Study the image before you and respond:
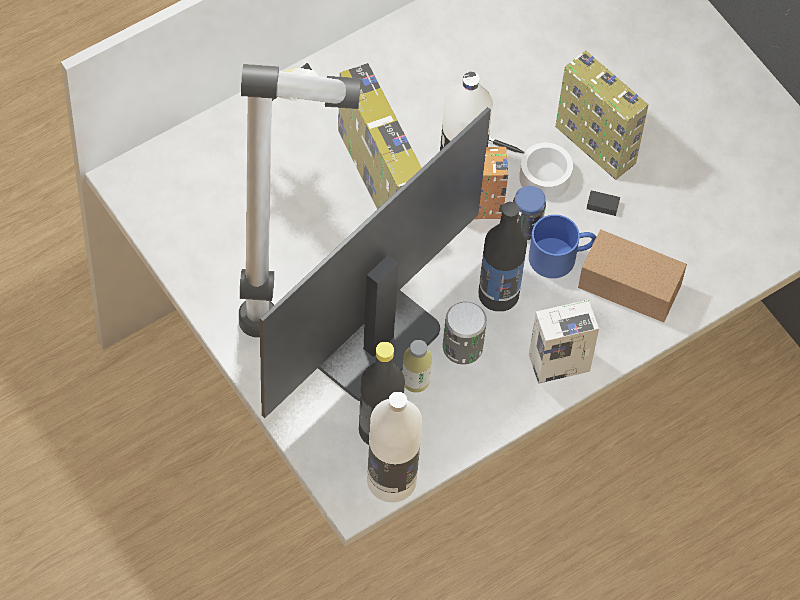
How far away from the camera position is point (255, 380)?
15.656 feet

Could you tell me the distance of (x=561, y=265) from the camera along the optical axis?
4.859 meters

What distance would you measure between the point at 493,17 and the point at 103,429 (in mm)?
1181

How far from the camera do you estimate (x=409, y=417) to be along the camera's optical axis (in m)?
4.444

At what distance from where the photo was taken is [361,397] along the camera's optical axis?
4599 millimetres

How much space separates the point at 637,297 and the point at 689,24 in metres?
0.660

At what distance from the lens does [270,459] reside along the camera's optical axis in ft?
17.913

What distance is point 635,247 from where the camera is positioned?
15.896 ft

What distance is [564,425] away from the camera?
18.118ft

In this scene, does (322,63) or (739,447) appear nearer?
(322,63)

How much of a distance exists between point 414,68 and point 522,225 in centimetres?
43.3

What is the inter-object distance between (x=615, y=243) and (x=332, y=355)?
55.8cm

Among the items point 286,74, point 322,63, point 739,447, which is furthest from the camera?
point 739,447

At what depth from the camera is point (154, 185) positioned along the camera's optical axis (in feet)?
16.289

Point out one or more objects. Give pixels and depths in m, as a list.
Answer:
- box [601,115]: 4.891 m
- can [464,332]: 4.710 m

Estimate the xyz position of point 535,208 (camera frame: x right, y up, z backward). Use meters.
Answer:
(0.248, 0.167, -4.847)

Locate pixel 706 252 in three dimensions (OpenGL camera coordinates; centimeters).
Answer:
(57.1, 8.9, -493.7)

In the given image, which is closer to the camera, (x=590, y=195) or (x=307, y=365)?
(x=307, y=365)
